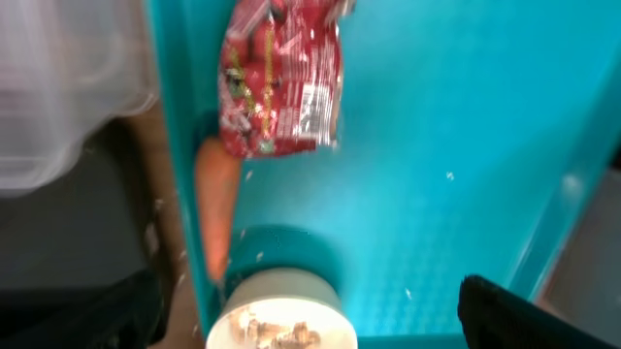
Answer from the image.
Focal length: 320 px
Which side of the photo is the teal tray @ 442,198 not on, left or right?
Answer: Left.
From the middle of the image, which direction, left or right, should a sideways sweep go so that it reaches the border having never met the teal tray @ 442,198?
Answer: Left.
